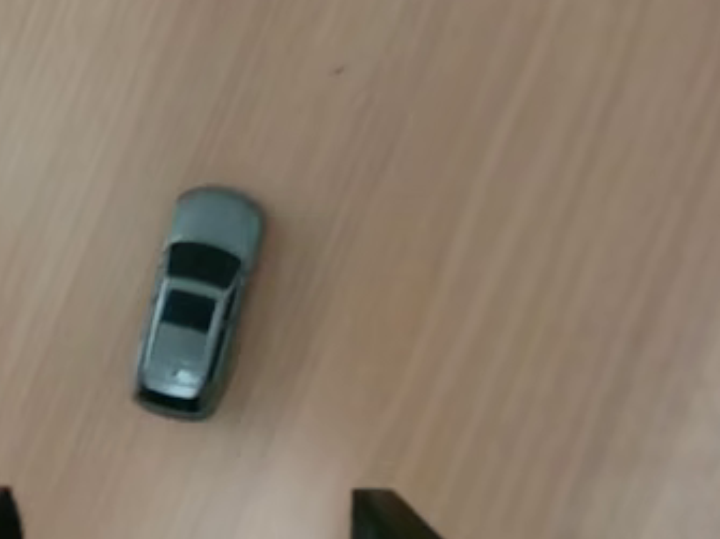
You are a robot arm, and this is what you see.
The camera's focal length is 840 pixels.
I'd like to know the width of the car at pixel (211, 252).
approximately 2.5 cm
